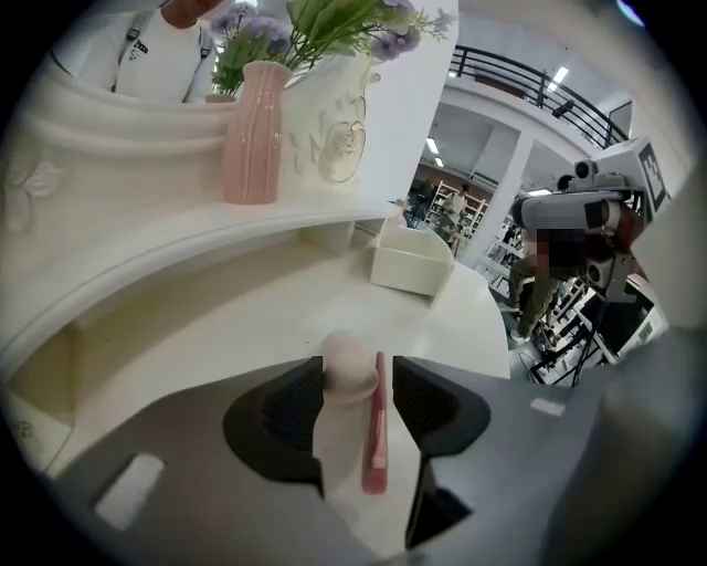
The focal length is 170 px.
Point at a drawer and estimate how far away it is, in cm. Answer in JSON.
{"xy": [408, 273], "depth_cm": 21.9}
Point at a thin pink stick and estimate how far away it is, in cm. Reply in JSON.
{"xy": [377, 432], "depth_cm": 8.6}
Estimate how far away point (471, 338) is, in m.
0.193
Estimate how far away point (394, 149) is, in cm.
48.2
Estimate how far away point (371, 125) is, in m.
0.316
